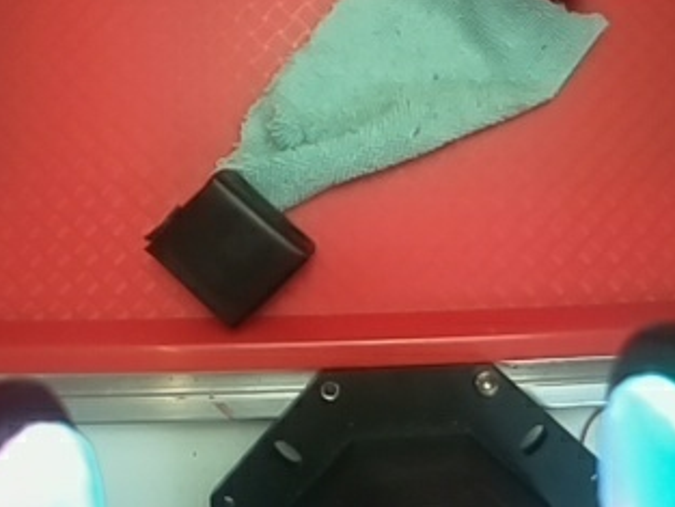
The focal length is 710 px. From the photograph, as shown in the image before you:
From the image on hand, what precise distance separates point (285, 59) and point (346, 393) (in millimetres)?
133

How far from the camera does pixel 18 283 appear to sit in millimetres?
287

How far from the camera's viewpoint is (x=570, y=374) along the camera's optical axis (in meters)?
0.29

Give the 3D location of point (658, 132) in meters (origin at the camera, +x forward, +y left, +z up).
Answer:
(0.285, -0.132, 0.049)

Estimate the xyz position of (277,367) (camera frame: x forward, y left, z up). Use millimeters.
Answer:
(278, 23, -44)

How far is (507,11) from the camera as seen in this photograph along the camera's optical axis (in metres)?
0.26

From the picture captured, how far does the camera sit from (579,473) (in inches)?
10.19

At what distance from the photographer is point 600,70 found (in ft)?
0.93

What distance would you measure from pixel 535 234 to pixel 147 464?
18.0cm

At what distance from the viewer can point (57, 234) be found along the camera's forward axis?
28.6 cm

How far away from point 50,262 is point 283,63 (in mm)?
122

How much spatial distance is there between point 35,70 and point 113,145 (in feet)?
0.15

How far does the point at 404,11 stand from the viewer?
27.5 cm

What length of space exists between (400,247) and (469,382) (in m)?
0.06

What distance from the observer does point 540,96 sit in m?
0.28

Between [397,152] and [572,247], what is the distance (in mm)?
81

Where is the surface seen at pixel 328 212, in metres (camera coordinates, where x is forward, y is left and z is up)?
(0.284, 0.004, 0.016)

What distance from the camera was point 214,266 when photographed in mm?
264
